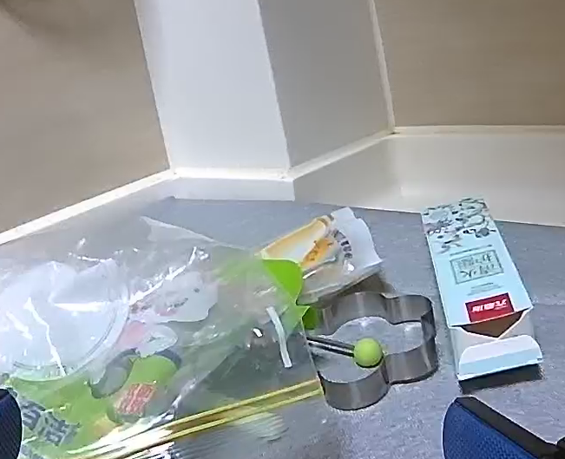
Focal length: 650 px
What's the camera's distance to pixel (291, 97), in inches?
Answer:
Maybe 20.3in.
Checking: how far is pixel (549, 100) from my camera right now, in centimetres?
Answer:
Somewhere near 49.9cm.
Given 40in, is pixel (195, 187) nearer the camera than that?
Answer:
yes
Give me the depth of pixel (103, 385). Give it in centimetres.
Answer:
Roughly 24.1cm from the viewpoint.
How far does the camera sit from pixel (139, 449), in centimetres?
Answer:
I'd say 21.0cm.
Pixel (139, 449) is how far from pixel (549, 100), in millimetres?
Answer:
About 436mm.
